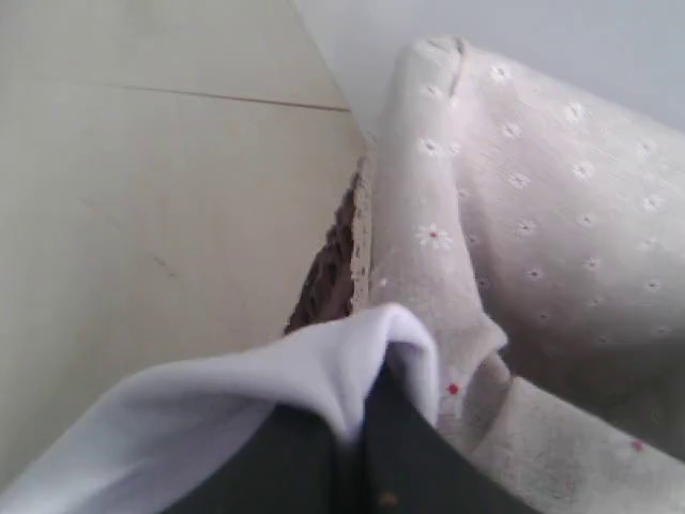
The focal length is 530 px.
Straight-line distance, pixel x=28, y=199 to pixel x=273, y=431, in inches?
around 24.1 inches
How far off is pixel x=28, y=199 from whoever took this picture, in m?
around 0.589 metres
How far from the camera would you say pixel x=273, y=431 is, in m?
around 0.081 metres
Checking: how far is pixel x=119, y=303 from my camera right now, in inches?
around 21.1 inches
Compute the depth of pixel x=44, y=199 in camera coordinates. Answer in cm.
around 59.6 centimetres
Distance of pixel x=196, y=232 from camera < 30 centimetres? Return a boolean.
false
